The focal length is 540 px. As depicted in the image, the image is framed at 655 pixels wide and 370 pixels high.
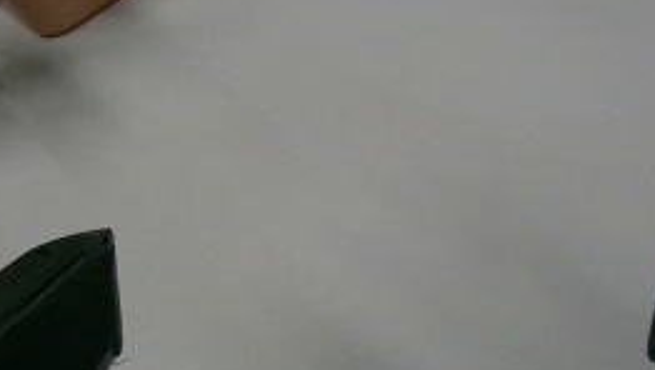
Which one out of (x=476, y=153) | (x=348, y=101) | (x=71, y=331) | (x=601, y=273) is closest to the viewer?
(x=71, y=331)

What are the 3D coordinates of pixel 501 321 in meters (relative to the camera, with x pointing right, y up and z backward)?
(0.056, -0.044, -0.172)

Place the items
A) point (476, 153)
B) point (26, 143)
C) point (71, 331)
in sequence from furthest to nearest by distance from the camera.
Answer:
point (26, 143) > point (476, 153) > point (71, 331)

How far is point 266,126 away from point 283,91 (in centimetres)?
2.6

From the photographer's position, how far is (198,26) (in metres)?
0.369

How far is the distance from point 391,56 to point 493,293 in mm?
147

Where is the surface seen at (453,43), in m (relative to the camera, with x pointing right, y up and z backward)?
(0.063, 0.070, -0.272)

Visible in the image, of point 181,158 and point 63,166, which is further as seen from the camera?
point 63,166

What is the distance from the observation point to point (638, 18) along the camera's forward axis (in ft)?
0.800

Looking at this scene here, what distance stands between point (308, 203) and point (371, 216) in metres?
0.030

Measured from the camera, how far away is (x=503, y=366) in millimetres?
162

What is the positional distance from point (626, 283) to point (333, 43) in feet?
0.648

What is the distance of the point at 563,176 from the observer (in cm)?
20.1

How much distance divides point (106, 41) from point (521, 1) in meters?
0.285

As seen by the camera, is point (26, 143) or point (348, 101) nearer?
point (348, 101)

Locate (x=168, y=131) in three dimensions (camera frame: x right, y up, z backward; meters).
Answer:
(-0.087, 0.029, -0.298)

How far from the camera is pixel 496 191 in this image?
0.206m

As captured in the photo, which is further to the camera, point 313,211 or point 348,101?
point 348,101

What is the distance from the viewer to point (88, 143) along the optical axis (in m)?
0.316

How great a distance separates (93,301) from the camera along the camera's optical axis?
3.25 inches

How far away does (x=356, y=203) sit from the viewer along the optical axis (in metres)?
0.223

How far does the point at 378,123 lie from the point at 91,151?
0.169 meters

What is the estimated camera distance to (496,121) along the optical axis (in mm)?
230
